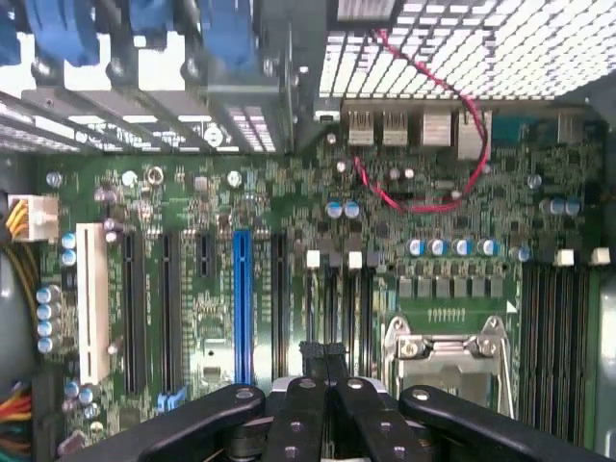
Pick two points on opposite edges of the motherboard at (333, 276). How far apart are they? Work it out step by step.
True size ≈ 29.4 cm
Edge pixels: (42, 295), (583, 260)
Size in the image = sqrt((583 - 42)^2 + (295 - 260)^2) = 542 px
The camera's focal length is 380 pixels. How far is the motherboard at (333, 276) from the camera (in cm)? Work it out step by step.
Depth = focal length * true size / size in the image = 380 * 29.4 / 542 = 20.6 cm
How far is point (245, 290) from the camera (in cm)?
20.7
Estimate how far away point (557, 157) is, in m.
0.22
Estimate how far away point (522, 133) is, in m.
0.21
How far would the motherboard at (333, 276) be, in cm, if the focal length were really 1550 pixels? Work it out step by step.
Depth = focal length * true size / size in the image = 1550 * 29.4 / 542 = 84.1 cm
